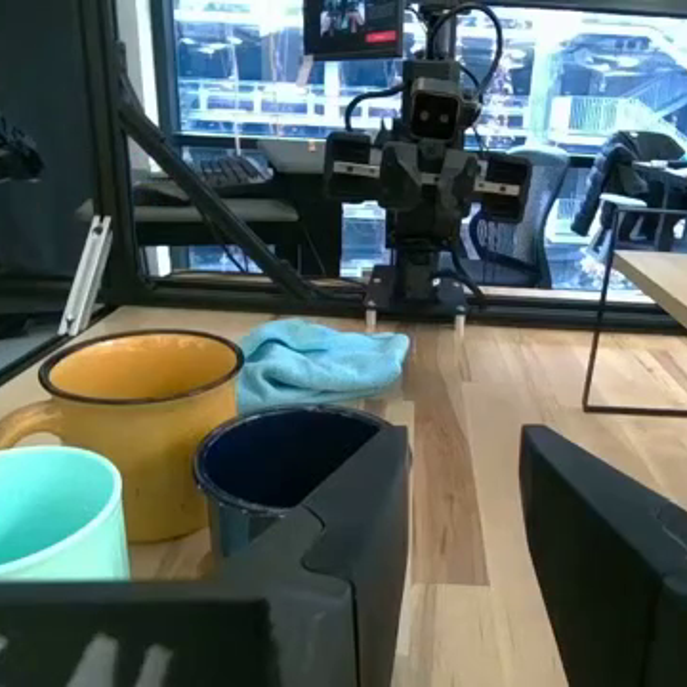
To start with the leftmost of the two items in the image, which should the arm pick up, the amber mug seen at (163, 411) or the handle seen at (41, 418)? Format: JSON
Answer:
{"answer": "the handle"}
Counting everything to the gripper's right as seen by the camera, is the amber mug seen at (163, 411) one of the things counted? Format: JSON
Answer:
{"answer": "no"}
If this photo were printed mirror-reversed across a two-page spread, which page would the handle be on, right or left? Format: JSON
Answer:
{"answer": "right"}
